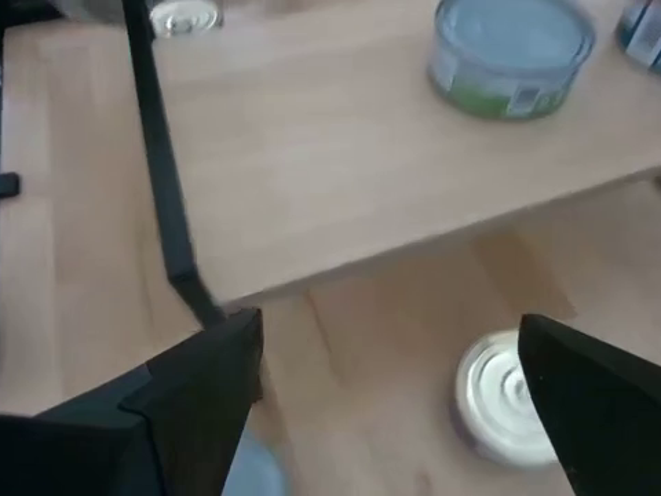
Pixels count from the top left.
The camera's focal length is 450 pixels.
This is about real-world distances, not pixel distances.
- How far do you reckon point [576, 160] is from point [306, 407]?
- Best guess: 9.0 inches.
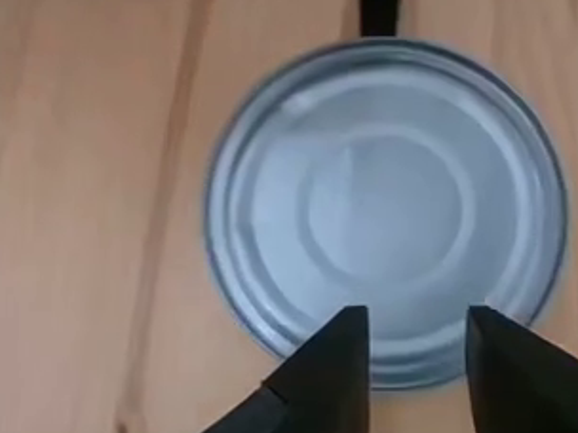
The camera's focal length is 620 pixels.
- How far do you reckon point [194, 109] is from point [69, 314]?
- Best guess: 2.7 inches.
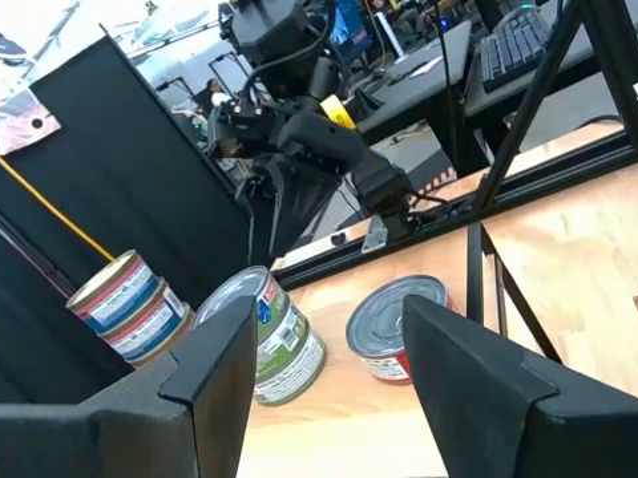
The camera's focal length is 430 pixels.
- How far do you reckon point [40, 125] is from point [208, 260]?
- Best guess: 36.0 inches.
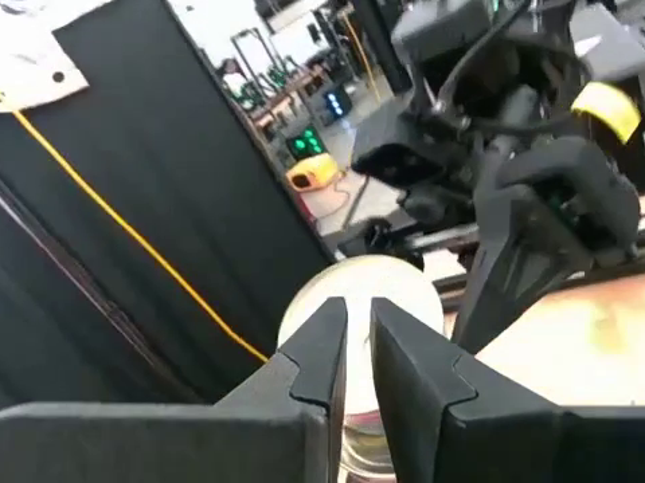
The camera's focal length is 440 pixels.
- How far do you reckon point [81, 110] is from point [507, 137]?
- Best guess: 62.2 inches.
